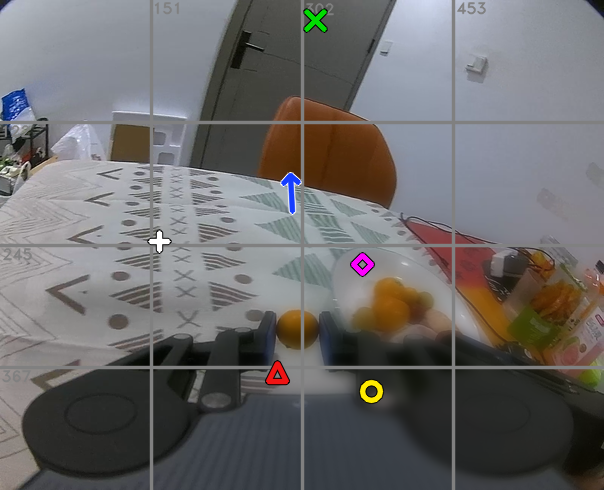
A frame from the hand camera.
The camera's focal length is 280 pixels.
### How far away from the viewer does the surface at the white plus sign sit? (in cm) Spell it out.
twenty-eight centimetres

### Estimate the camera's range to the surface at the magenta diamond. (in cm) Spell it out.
thirty-four centimetres

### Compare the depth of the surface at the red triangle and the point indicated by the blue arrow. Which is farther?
the point indicated by the blue arrow

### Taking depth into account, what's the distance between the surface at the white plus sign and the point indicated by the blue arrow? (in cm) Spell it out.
forty-nine centimetres

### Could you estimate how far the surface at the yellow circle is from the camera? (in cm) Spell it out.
six centimetres

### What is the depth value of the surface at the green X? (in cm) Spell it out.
one hundred twenty-one centimetres

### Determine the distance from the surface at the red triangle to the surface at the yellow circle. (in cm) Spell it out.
seventeen centimetres

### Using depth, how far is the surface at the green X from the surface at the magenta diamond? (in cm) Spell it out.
one hundred sixty centimetres

